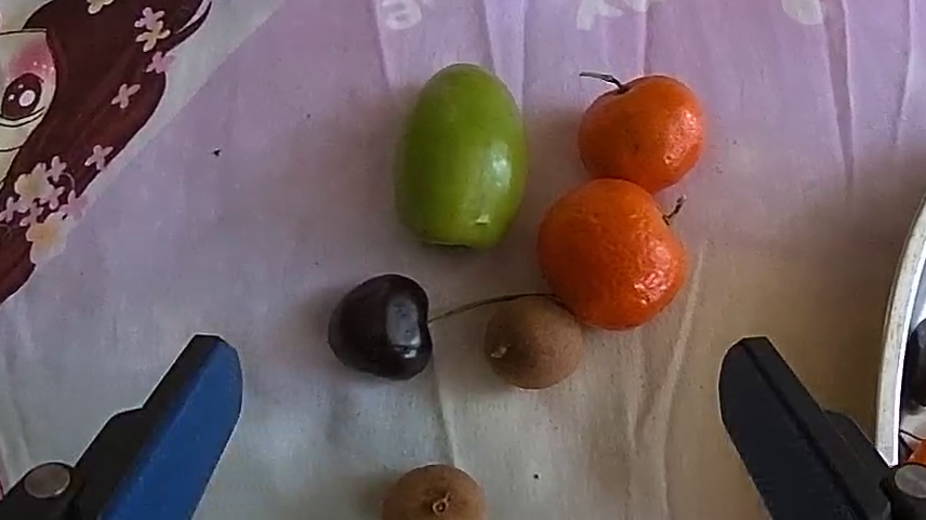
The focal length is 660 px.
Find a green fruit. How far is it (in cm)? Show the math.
Location: (464, 141)
Edges: (398, 150), (525, 159)
Apparent span = √((525 - 398)² + (159 - 150)²) = 127 px
Actual span ≈ 3.4 cm
Distance from the camera = focal length · actual span / apparent span = 660 · 3.4 / 127 = 17.7 cm
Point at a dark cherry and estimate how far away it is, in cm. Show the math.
Location: (380, 327)
Edges: (328, 327), (428, 327)
Apparent span = 428 - 328 = 100 px
Actual span ≈ 2.6 cm
Distance from the camera = focal length · actual span / apparent span = 660 · 2.6 / 100 = 17.2 cm
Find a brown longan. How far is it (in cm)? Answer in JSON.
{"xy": [434, 511], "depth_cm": 13.8}
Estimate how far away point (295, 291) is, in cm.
18.0
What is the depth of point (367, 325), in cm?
16.3
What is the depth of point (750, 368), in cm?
9.9
